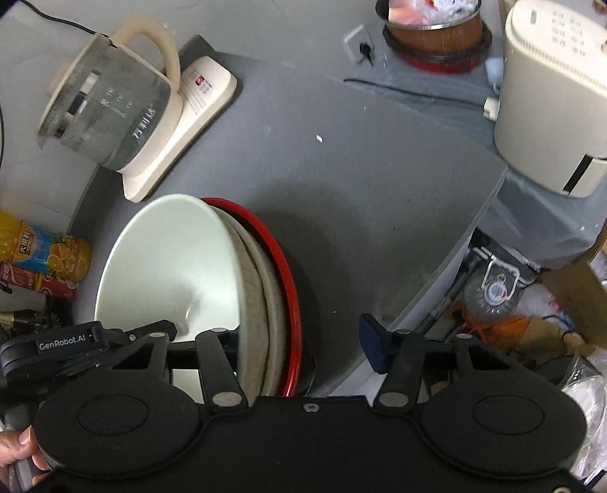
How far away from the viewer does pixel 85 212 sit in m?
0.40

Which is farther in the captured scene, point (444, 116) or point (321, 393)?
point (444, 116)

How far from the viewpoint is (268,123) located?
26.8 centimetres

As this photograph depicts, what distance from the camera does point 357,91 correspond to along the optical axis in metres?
0.23

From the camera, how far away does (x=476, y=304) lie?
1.894 feet

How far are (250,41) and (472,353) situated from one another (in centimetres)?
59.0

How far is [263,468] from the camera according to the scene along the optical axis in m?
0.04

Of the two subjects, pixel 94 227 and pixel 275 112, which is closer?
pixel 275 112

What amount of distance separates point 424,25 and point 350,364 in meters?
0.55

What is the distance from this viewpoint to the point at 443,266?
0.558ft

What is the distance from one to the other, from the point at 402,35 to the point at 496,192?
1.466 feet

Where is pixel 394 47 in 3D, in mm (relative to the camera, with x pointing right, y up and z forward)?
(175, 418, 457)

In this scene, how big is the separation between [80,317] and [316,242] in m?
0.50

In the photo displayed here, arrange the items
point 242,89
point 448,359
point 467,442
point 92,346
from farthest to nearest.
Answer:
point 242,89 > point 92,346 > point 448,359 > point 467,442

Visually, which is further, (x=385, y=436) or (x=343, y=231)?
(x=343, y=231)

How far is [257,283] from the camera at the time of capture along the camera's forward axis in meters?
0.10

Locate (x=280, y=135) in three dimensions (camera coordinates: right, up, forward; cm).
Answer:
(-2.9, 10.9, 25.6)

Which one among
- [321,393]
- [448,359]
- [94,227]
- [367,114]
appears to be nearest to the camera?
[448,359]

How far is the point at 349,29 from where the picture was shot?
0.54 meters

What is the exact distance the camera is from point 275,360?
9.7cm

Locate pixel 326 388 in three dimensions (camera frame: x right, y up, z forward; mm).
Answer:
(11, -98, 179)

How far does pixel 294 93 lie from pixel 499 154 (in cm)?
34.8

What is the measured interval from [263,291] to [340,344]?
100 millimetres
